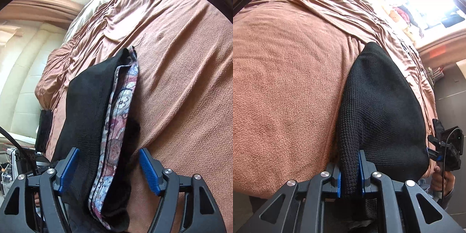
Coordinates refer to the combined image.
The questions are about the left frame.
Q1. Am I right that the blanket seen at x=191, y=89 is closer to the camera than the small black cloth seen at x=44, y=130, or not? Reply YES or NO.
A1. YES

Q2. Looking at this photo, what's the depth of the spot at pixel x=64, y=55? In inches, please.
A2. 29.1 in

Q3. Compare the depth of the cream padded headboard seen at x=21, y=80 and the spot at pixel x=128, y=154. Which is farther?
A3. the cream padded headboard seen at x=21, y=80

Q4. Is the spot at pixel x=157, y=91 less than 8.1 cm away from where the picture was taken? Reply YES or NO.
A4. NO

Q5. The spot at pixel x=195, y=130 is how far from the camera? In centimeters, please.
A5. 8.3 cm

